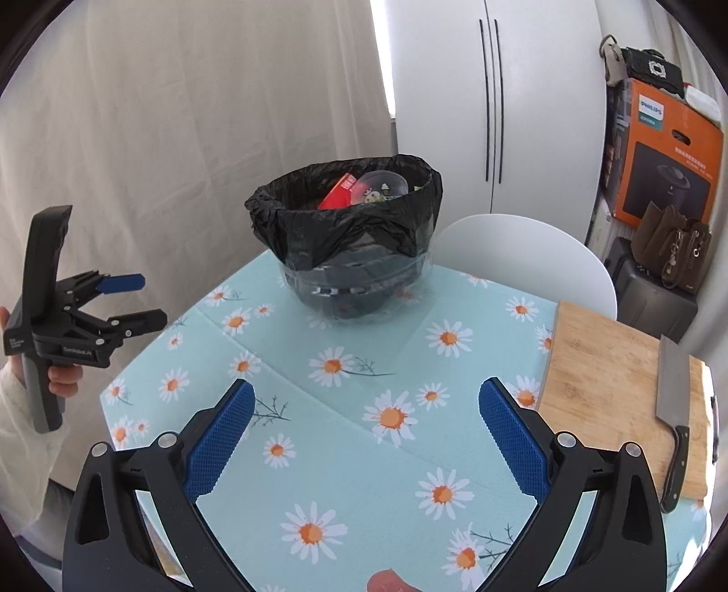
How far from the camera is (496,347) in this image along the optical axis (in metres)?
0.34

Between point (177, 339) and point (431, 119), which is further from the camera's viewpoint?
point (431, 119)

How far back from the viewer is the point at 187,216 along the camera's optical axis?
599mm

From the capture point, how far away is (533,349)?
325mm

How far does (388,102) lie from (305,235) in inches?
49.07

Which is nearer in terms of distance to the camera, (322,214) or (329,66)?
(322,214)

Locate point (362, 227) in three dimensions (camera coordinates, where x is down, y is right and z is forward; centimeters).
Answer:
(-7.5, 0.0, 27.2)

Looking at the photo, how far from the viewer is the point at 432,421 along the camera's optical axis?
0.28m

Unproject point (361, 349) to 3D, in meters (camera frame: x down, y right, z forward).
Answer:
(0.062, -0.003, 0.370)

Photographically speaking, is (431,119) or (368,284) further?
(431,119)

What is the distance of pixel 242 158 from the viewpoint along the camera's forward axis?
0.67 metres

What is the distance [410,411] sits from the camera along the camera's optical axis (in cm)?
29.4

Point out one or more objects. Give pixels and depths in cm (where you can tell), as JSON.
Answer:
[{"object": "cleaver", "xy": [673, 410]}, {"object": "black bag", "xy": [346, 218], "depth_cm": 26.2}, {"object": "cutting board", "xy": [609, 387]}]

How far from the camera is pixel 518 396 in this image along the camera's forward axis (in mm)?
282

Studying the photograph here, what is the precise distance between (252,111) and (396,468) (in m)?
0.89

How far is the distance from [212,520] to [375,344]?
0.31 m

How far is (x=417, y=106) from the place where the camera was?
1075mm

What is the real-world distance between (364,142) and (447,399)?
1121 mm
